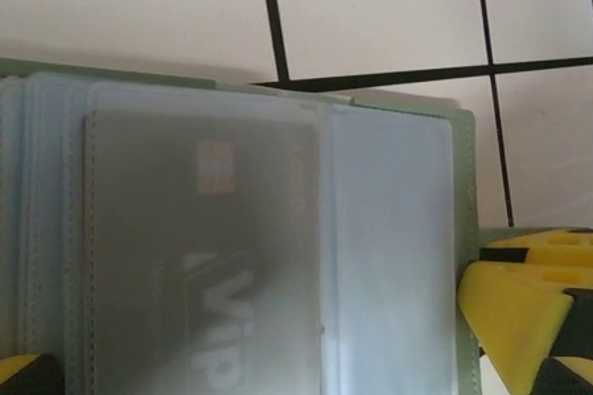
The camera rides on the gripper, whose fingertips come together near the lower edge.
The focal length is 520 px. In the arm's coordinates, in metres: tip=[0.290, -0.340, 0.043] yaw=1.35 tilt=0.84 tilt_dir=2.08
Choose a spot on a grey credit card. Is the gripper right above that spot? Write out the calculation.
Grey credit card: pixel (201, 307)
Spot straight below the gripper: (222, 353)
Offset right in the picture: about -0.005 m
Offset up in the picture: about 0.010 m
Picture right, in the arm's axes = (cos(yaw), sin(yaw)) = (cos(1.35), sin(1.35)) = (0.219, 0.976)
Picture up, in the arm's axes = (-sin(yaw), cos(yaw)) = (-0.976, 0.219)
Move = offset right * picture right + offset up * picture up = -0.005 * (0.219, 0.976) + 0.010 * (-0.976, 0.219) = (-0.011, -0.003) m
New position = tip + move = (0.290, -0.340) + (-0.011, -0.003) = (0.279, -0.343) m
Length of the move = sqrt((-0.011)^2 + (-0.003)^2) = 0.011 m
Lined up (within 0.02 m)? 0.011 < 0.02, so yes
